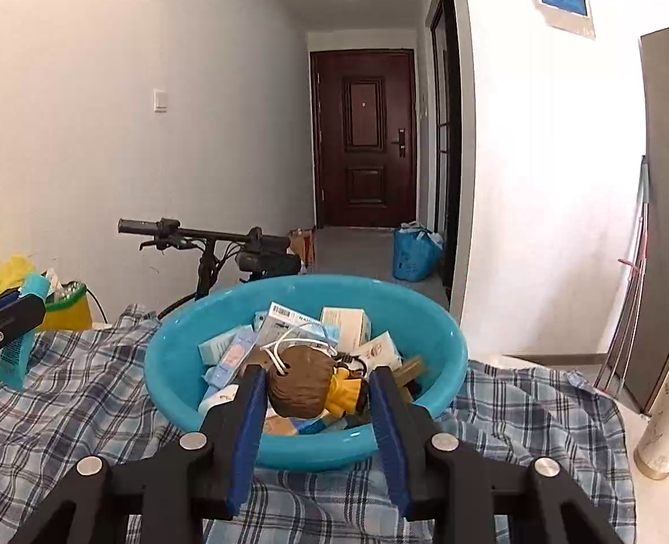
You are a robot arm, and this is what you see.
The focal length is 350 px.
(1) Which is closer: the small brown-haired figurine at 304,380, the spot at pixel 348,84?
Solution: Comparing the small brown-haired figurine at 304,380 with the spot at pixel 348,84, the nearer to the camera is the small brown-haired figurine at 304,380.
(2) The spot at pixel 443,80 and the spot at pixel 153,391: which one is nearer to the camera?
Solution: Between the spot at pixel 443,80 and the spot at pixel 153,391, the one that comes first in depth is the spot at pixel 153,391.
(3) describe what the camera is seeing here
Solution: A gripper is over a blue basin of small boxes and a brown-and-yellow toy on a plaid cloth, with a hallway and a dark reddish door in the background.
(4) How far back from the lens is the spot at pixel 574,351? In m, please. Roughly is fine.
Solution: The depth at the spot at pixel 574,351 is 1.6m.
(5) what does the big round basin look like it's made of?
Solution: It looks like plastic.
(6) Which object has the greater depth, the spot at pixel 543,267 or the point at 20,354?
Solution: Of the spot at pixel 543,267 and the point at 20,354, the more remote from the camera is the spot at pixel 543,267.
